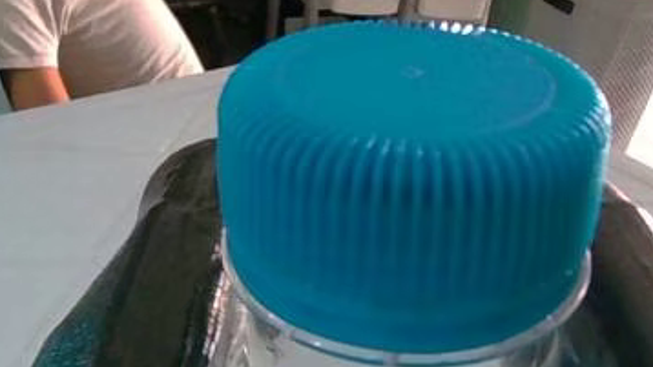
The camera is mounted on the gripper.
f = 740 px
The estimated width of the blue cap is 3.3 cm.
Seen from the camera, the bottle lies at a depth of 5.7 cm.
